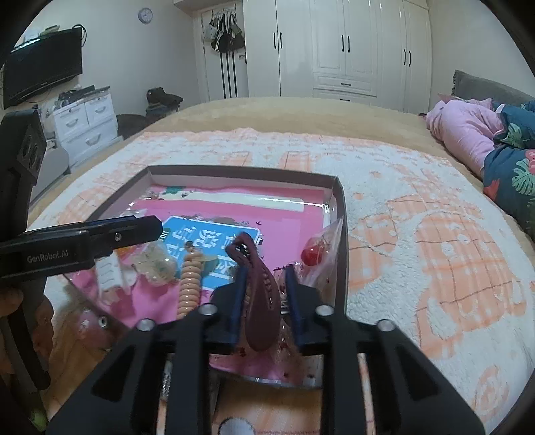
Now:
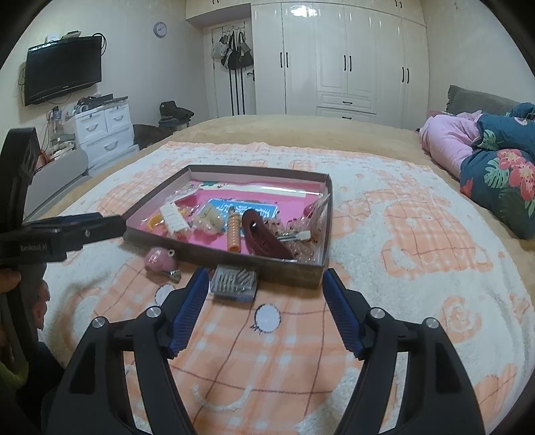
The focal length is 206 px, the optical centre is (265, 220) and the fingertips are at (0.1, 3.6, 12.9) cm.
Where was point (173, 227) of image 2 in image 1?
[102, 281]
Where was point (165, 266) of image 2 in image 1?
[97, 342]
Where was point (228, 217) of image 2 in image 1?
[184, 259]
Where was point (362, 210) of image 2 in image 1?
[387, 235]
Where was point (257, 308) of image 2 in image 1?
[221, 421]
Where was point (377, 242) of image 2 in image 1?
[410, 296]
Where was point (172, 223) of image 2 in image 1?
[102, 274]
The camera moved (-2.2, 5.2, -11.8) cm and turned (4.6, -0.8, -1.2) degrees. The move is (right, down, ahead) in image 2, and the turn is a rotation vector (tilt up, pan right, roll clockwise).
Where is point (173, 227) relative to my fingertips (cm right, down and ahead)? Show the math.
In image 1: (102, 281)
Lens distortion: too large to triangulate
Depth ~ 24.6 cm
Right of the camera ~ -11.9 cm
Down from the camera ~ 0.9 cm
From the fingertips = (right, down, depth) - fingertips = (-11.9, 0.9, 24.6) - (0.1, 3.6, 12.9) = (-12.0, -2.7, 11.7) cm
Is that point where the fingertips would close? no
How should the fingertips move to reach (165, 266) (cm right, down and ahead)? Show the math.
In image 1: (97, 342)
Lens distortion: too large to triangulate
Depth ~ 21.1 cm
Right of the camera ~ -11.4 cm
Down from the camera ~ 5.3 cm
From the fingertips = (right, down, depth) - fingertips = (-11.4, 5.3, 21.1) - (0.1, 3.6, 12.9) = (-11.5, 1.7, 8.2) cm
Is that point where the fingertips would close? no
